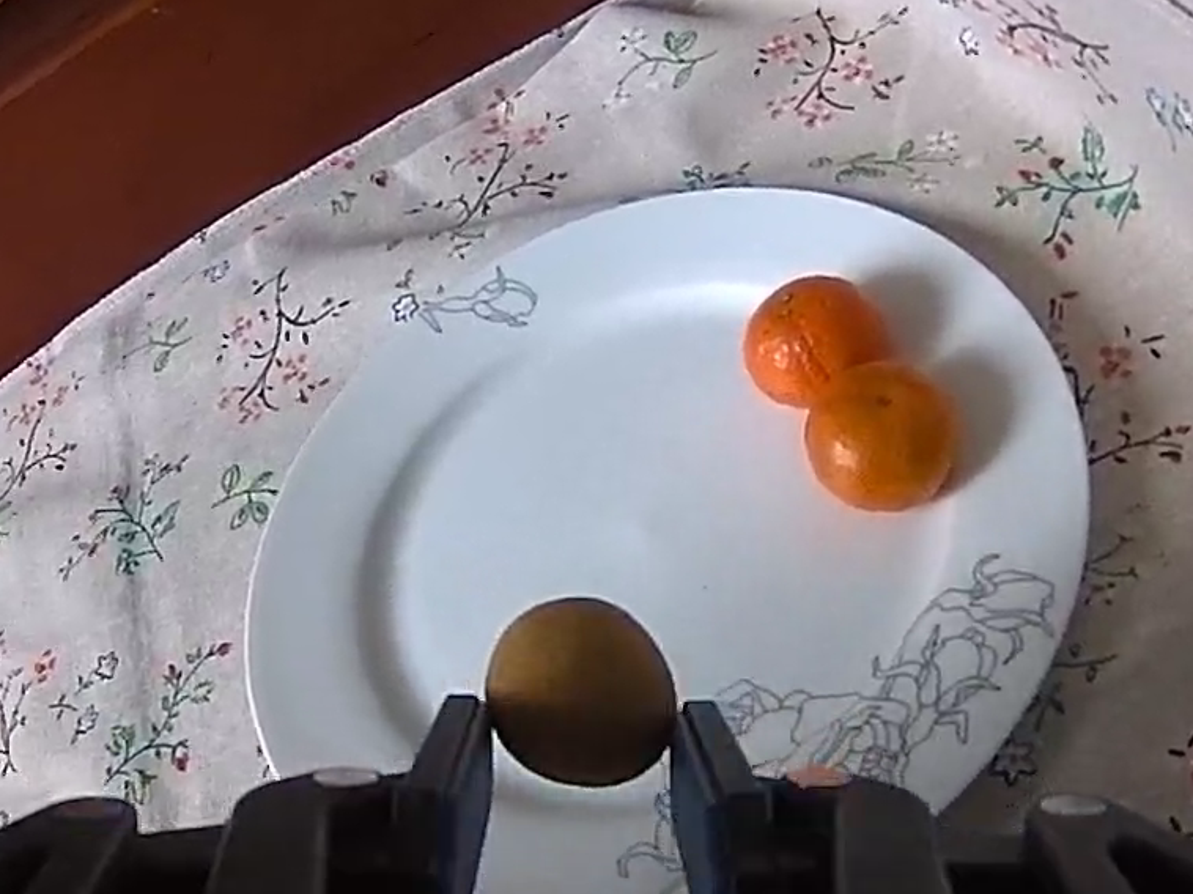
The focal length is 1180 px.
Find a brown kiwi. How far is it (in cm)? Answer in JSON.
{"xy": [579, 691], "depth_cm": 14.3}
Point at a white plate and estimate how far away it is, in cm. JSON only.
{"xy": [461, 498], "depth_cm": 30.5}
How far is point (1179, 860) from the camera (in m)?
0.075
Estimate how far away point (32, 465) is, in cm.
41.3
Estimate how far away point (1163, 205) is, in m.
0.258
